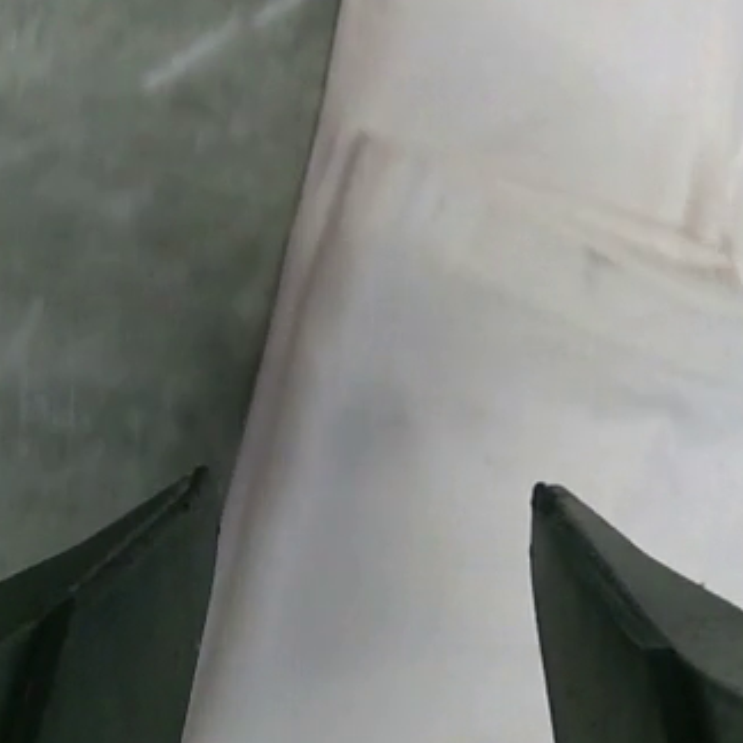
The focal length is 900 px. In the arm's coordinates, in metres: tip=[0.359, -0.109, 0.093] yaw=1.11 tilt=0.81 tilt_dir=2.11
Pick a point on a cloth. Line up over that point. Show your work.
Cloth: at (657, 163)
Where the gripper would land: (224, 403)
Error right in the picture ≈ 0.120 m
Error up in the picture ≈ 0.058 m
Picture right, in the arm's axes = (cos(yaw), sin(yaw)) = (cos(1.11), sin(1.11)) = (0.445, 0.896)
Picture up, in the arm's axes = (-sin(yaw), cos(yaw)) = (-0.896, 0.445)
Move = error right × picture right + error up × picture up = 0.120 × (0.445, 0.896) + 0.058 × (-0.896, 0.445) = (0.001, 0.133) m
New position = tip + move = (0.359, -0.109) + (0.001, 0.133) = (0.360, 0.024) m
Length of the move = √(0.001² + 0.133²) = 0.133 m
Lined up to begin with (within 0.02 m)? 0.133 ≥ 0.02, so no
